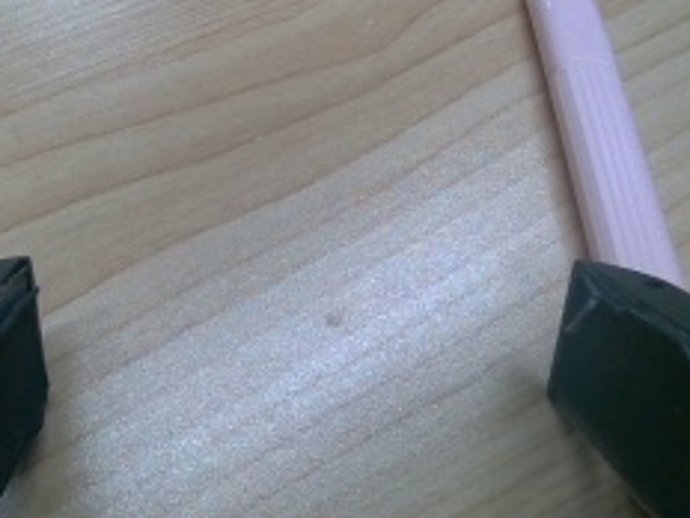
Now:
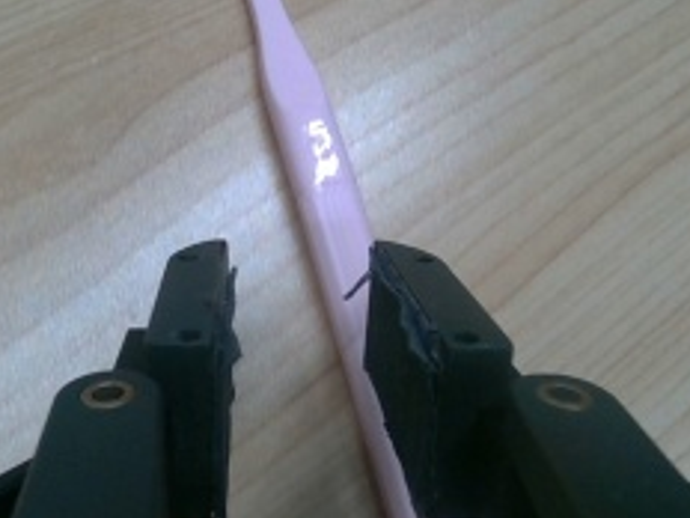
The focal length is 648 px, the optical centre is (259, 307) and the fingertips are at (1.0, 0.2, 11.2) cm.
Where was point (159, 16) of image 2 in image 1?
out of view
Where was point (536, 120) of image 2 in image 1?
out of view
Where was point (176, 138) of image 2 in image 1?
[457, 32]
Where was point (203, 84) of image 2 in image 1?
out of view
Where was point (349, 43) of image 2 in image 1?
out of view
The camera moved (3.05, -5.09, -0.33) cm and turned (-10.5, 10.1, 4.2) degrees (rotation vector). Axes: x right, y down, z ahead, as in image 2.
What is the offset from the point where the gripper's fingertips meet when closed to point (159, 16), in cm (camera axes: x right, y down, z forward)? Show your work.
Same point in image 1: out of view, so can't triangulate
Depth by eye ≈ 13.9 cm
Right of the camera = (x - centre x) · depth / focal length = (159 - 259) · 13.9 / 648 = -2.1 cm
Down from the camera = (y - centre y) · depth / focal length = (16 - 307) · 13.9 / 648 = -6.2 cm
From the fingertips = (right, down, depth) - fingertips = (-2.1, -6.2, 13.9) - (1.0, 0.2, 11.2) = (-3.1, -6.4, 2.7) cm
Would closing now pinch that exact spot? no
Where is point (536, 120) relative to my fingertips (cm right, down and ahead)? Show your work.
Same point in image 1: out of view, so can't triangulate
Depth by eye ≈ 14.8 cm
Right of the camera = (x - centre x) · depth / focal length = (536 - 259) · 14.8 / 648 = 6.3 cm
Down from the camera = (y - centre y) · depth / focal length = (120 - 307) · 14.8 / 648 = -4.3 cm
From the fingertips = (right, down, depth) - fingertips = (6.3, -4.3, 14.8) - (1.0, 0.2, 11.2) = (5.3, -4.5, 3.6) cm
Would closing now pinch that exact spot? no
